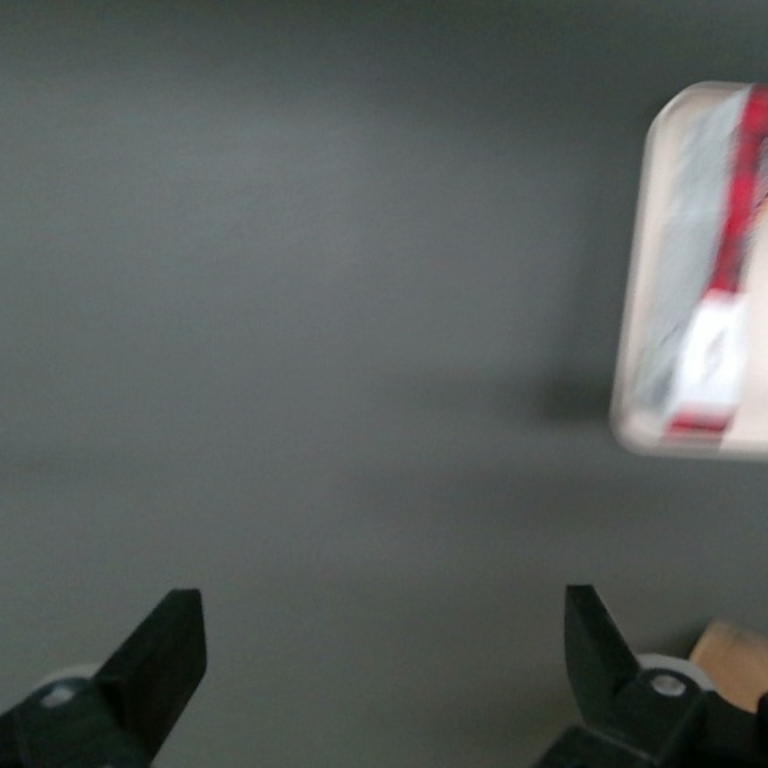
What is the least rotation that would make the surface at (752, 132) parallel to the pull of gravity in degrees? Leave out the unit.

88

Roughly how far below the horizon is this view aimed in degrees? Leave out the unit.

78

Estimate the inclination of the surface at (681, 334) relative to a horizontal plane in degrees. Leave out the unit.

87

